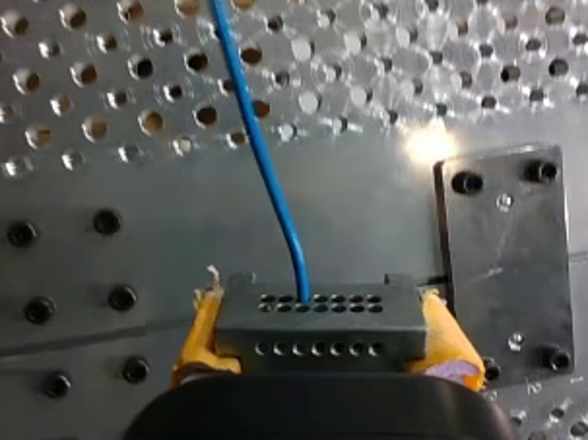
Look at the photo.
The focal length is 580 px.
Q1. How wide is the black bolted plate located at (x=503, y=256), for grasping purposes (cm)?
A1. About 5.2 centimetres across.

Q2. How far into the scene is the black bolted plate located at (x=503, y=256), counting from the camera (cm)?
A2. I'd say 23.9 centimetres.

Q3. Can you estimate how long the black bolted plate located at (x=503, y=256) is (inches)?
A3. I make the black bolted plate located at (x=503, y=256) about 3.9 inches.

